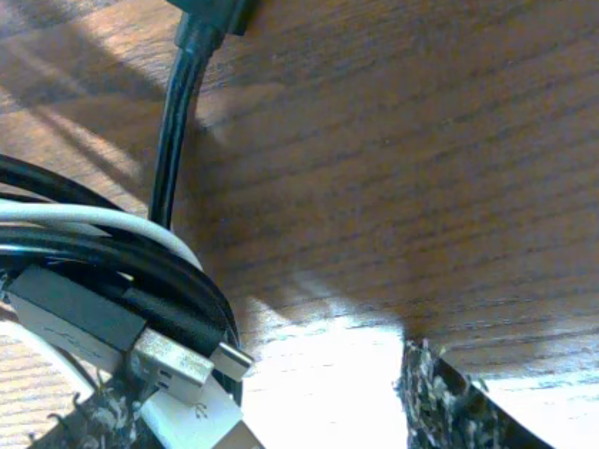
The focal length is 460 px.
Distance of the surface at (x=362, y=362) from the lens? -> roughly 10.0 cm
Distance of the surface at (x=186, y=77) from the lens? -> roughly 8.8 cm
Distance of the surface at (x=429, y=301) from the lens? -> roughly 9.2 cm
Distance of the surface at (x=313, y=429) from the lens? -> roughly 10.9 cm
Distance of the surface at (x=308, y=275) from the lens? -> roughly 9.7 cm
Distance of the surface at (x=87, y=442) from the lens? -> roughly 6.1 cm
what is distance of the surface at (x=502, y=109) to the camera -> roughly 7.9 cm
